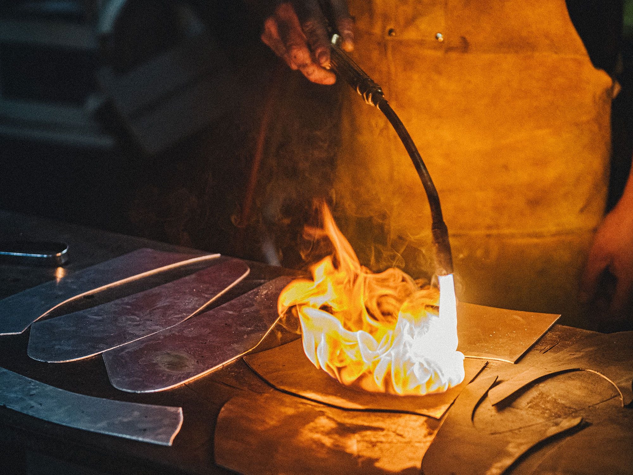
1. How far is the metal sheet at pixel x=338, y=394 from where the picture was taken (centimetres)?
99 centimeters
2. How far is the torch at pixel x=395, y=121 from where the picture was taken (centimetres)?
107 centimeters
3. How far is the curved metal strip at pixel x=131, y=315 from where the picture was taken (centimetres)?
118 centimeters
